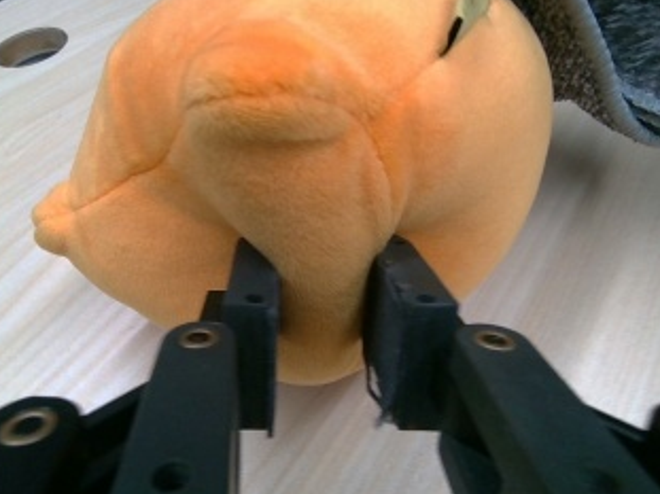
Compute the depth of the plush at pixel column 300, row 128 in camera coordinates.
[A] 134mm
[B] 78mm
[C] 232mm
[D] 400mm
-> B
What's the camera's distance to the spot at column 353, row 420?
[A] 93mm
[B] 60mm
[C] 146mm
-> C
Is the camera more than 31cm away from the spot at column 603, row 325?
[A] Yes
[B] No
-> B
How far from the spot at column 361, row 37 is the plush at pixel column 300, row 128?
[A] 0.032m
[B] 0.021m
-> A
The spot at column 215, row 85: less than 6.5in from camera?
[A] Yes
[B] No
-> A
